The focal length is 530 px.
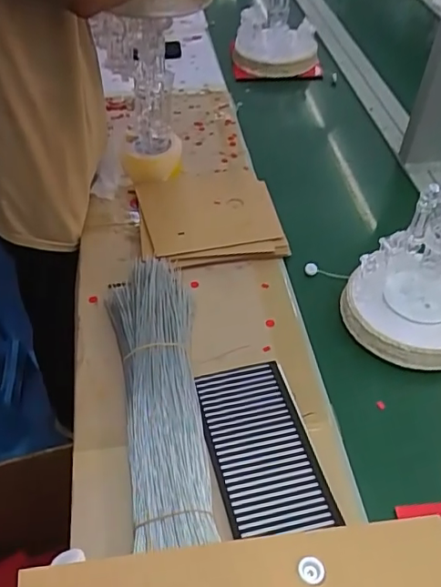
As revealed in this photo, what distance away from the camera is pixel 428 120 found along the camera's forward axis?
1024 millimetres

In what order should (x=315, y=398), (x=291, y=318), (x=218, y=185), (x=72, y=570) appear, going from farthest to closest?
(x=218, y=185), (x=291, y=318), (x=315, y=398), (x=72, y=570)

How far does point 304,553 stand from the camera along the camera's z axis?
0.251m

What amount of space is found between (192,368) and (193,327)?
9.4 cm

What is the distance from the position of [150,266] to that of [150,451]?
32.1 cm

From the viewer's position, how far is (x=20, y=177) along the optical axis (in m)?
0.814

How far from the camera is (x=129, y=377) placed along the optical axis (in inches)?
26.82

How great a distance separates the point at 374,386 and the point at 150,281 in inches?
14.62

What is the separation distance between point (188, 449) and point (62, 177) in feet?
1.537

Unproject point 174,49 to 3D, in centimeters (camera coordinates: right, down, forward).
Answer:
(-11.7, -59.9, 138.6)

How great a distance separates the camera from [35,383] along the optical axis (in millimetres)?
1604

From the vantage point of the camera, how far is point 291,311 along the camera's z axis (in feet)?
2.637

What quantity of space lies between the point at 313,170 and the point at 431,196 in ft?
2.024

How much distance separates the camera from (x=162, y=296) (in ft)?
2.525

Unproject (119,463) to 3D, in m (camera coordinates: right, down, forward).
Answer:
(-0.128, 0.217, 0.644)

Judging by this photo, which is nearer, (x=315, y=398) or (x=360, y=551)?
(x=360, y=551)

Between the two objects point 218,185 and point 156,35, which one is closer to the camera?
point 156,35

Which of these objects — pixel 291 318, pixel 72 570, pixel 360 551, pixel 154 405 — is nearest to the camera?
pixel 72 570

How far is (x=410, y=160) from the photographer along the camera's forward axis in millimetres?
1080

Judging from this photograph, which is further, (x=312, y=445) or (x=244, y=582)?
(x=312, y=445)

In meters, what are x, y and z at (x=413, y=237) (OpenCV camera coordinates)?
(0.240, -0.066, 0.683)

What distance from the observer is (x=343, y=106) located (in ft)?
4.206

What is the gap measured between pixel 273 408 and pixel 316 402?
0.059 m
